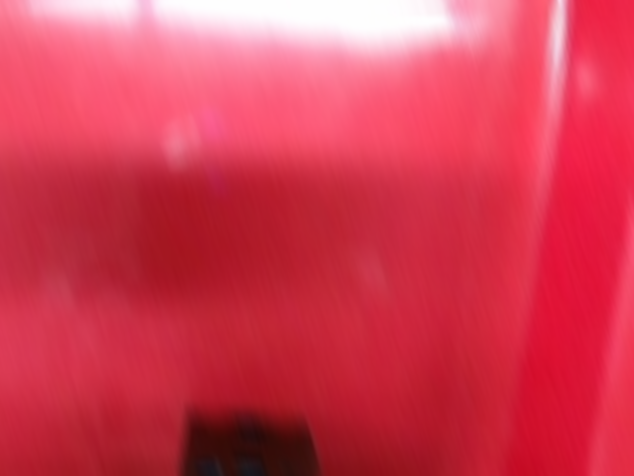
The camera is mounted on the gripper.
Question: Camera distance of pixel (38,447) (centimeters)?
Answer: 18.8cm

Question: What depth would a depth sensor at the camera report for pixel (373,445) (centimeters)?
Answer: 19.8cm

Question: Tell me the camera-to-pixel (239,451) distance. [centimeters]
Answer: 17.1cm

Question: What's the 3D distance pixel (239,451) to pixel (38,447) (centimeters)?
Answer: 5.2cm

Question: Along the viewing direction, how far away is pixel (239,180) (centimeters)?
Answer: 18.3cm

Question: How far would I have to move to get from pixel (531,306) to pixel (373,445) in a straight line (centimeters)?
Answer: 5.0cm

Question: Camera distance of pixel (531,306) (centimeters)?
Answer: 19.6cm

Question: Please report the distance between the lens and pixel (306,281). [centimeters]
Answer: 18.9cm

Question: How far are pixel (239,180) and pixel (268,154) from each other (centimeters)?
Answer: 0.9cm

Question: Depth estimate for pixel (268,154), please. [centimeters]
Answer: 18.3cm

